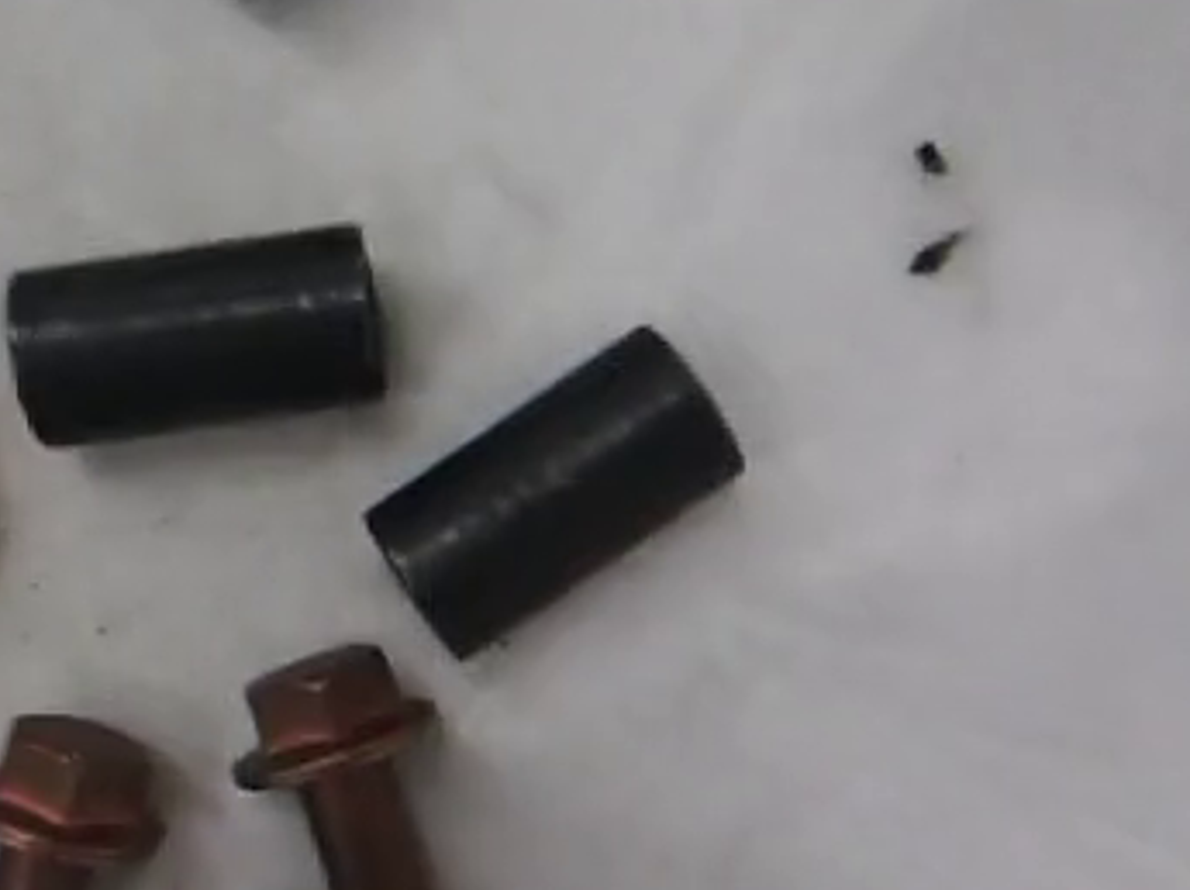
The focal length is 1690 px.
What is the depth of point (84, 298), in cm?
14.7
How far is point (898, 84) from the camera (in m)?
0.162
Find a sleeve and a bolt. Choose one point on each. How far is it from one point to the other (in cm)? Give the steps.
Sleeve: pixel (550, 488), depth ≈ 14.9 cm
Bolt: pixel (374, 874), depth ≈ 15.6 cm
Difference across the image ≈ 3.9 cm
Depth difference = 15.6 - 14.9 = 0.7 cm
Distance = sqrt(difference across the image^2 + depth difference^2) = sqrt(3.9^2 + 0.7^2) = 4.0 cm
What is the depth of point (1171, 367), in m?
0.162
